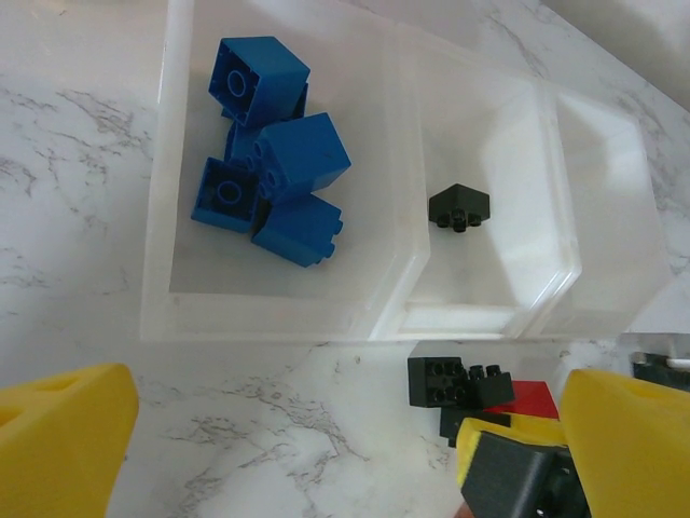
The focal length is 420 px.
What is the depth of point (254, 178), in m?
0.24
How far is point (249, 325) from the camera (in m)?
0.21
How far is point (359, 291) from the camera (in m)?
0.24
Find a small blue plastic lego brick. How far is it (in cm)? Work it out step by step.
Location: (257, 78)
Edges: (246, 127), (270, 37)
Span in the image = √((270 - 246)² + (127 - 37)²) = 93 px
Real span ≈ 5.2 cm
Distance from the camera = focal length × real span / span in the image = 420 × 5.2 / 93 = 23.5 cm
